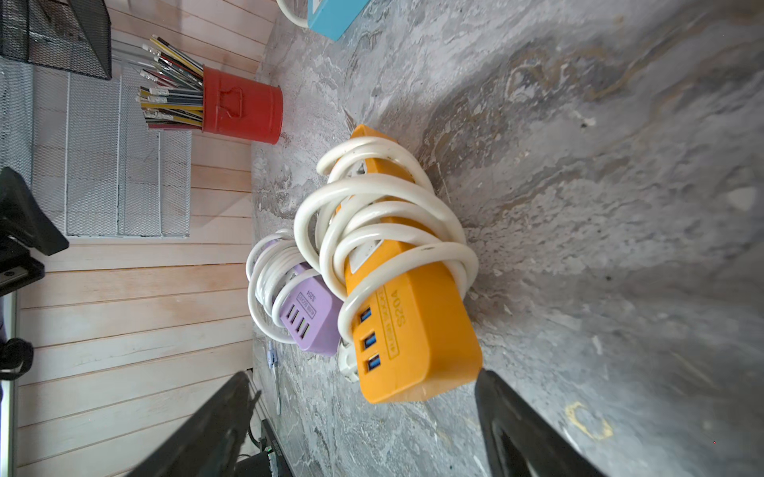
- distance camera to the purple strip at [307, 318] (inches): 9
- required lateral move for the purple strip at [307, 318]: left
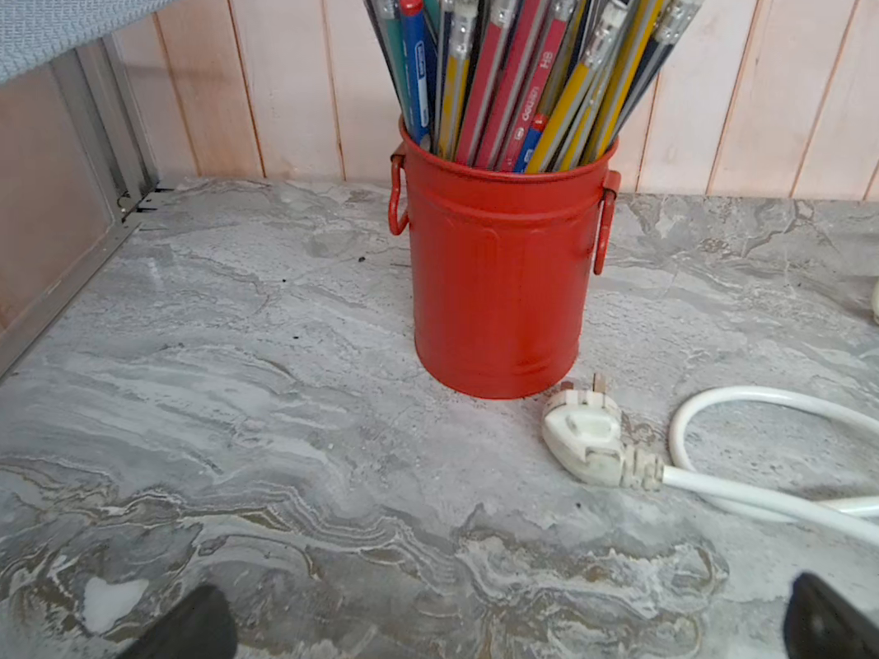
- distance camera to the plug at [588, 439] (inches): 9
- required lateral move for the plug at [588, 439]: right
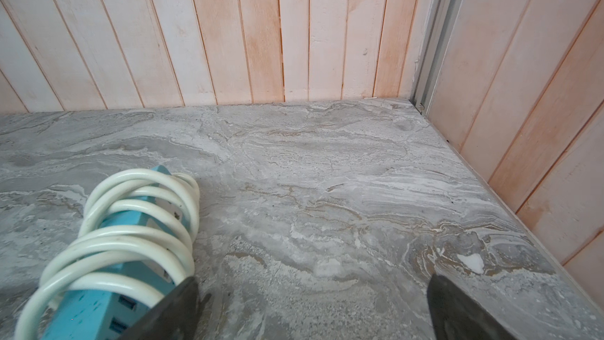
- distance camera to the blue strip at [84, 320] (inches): 5
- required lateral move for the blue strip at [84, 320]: left
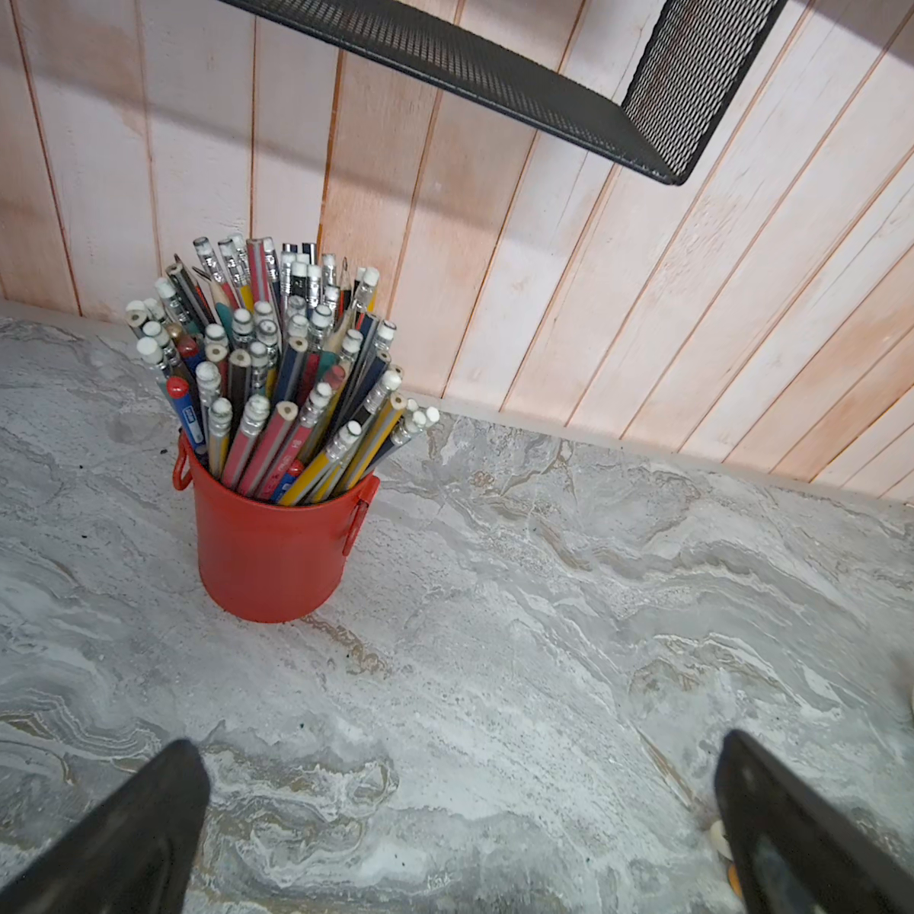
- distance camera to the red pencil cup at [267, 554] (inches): 10
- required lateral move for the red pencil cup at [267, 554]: left
